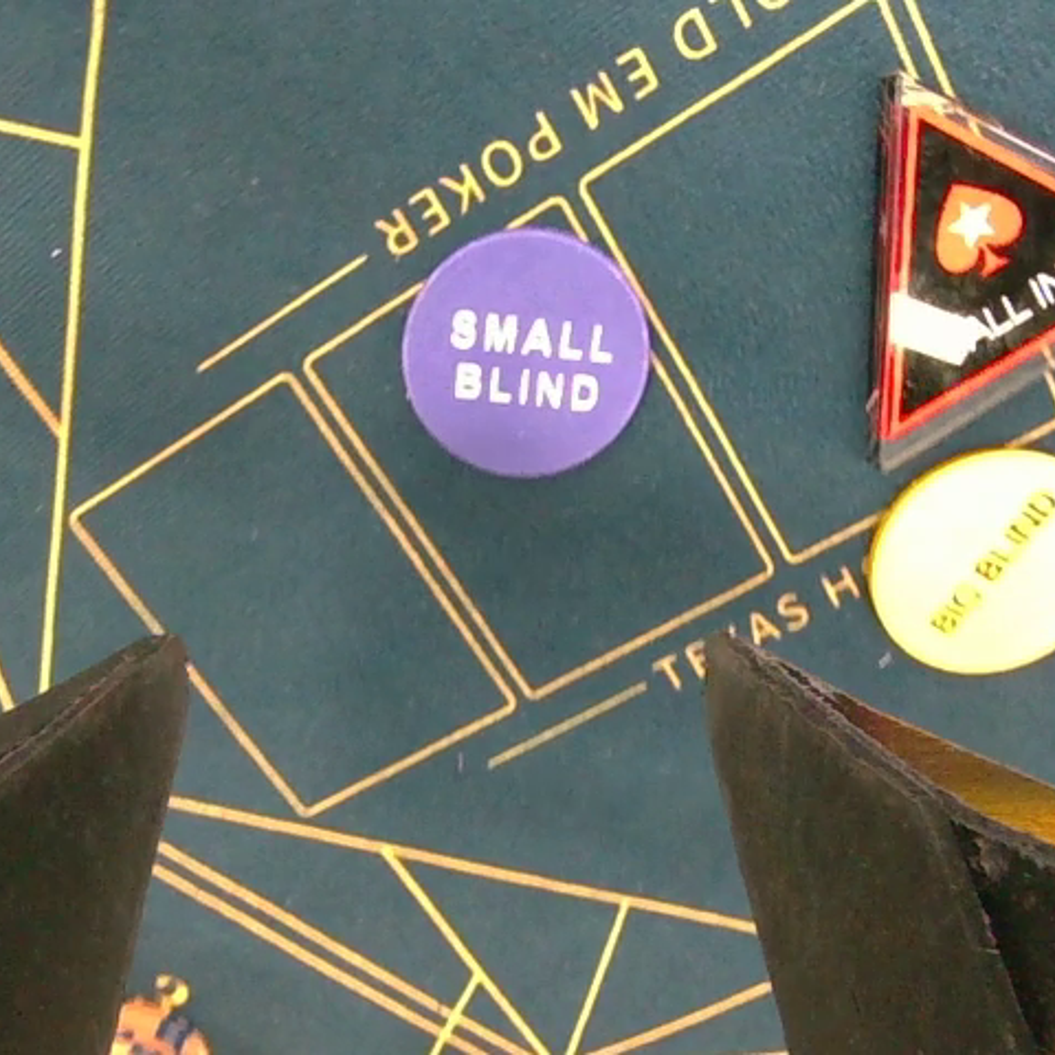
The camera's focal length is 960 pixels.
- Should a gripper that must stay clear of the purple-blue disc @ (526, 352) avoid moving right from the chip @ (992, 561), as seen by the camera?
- no
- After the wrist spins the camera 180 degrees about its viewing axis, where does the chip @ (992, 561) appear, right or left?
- left
